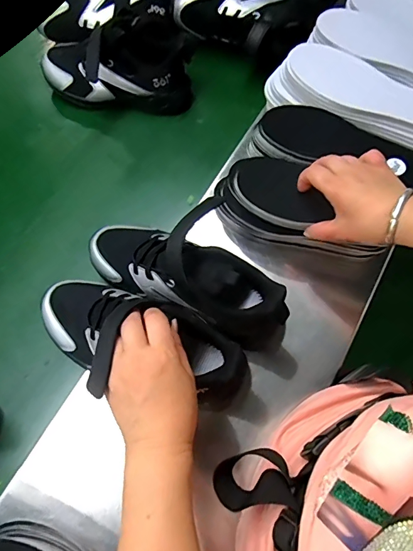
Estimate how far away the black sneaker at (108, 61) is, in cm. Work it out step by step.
Edges: (40, 65), (191, 84)
Physical size parallel to the image plane ≈ 20.8 cm
Size in pixels = √((191 − 40)² + (84 − 65)²) = 152 px
Focal length ≈ 410 px
Distance = focal length × physical size / size in pixels = 410 × 20.8 / 152 = 56.1 cm
